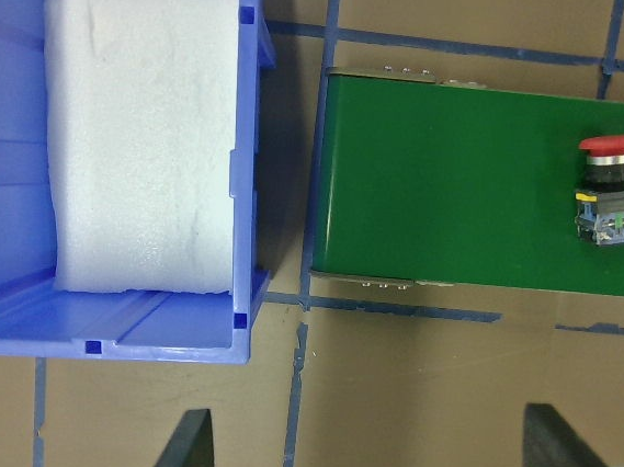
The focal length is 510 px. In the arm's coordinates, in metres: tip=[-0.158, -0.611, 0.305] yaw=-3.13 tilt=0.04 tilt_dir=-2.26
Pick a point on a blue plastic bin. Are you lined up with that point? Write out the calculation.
Blue plastic bin: pixel (20, 316)
Going straight down, the gripper lands at: (332, 270)
Gap right in the picture ≈ -0.232 m
Gap up in the picture ≈ -0.014 m
Picture right, in the arm's axes = (cos(yaw), sin(yaw)) = (cos(-3.13), sin(-3.13)) = (-1.000, -0.012)
Picture up, in the arm's axes = (-sin(yaw), cos(yaw)) = (0.012, -1.000)
Move = gap right · picture right + gap up · picture up = -0.232 · (-1.000, -0.012) + (-0.014) · (0.012, -1.000) = (0.232, 0.017) m
Target = tip + move = (-0.158, -0.611) + (0.232, 0.017) = (0.074, -0.594) m
Length of the move = √(0.232² + 0.017²) = 0.233 m
Lined up (within 0.02 m)? 0.233 ≥ 0.02, so no
